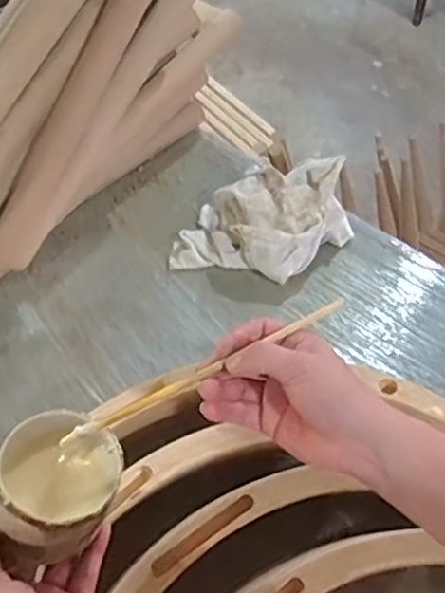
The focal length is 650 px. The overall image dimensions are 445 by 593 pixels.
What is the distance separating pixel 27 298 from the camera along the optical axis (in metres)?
0.777

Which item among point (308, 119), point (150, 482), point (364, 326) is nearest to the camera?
point (150, 482)

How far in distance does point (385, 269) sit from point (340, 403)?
41.1 centimetres

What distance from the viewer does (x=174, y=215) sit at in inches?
33.61

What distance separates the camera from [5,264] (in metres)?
0.717

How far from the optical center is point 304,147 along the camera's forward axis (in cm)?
230.4

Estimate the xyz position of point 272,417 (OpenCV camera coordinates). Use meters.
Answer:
(0.036, 0.084, 0.468)

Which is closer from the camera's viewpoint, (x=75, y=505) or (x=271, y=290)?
(x=75, y=505)

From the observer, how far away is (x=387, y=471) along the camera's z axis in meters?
0.416

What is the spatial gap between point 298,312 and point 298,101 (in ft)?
5.725

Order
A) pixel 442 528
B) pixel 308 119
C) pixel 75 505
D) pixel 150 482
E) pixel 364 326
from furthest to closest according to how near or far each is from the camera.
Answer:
pixel 308 119 > pixel 364 326 > pixel 150 482 > pixel 75 505 > pixel 442 528

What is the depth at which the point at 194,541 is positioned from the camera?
52.0 centimetres

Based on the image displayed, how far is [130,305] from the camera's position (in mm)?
772

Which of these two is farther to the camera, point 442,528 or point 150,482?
point 150,482

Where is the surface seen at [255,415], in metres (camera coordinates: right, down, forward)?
(0.024, 0.082, 0.472)

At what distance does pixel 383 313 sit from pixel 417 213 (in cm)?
71.3

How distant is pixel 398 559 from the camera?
0.498m

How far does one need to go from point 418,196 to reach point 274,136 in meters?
0.412

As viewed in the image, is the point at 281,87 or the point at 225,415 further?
the point at 281,87

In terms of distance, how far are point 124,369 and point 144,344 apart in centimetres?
3.6

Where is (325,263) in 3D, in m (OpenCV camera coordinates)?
(0.129, -0.042, 0.804)

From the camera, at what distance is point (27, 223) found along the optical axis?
726 millimetres

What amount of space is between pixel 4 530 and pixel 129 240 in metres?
0.458
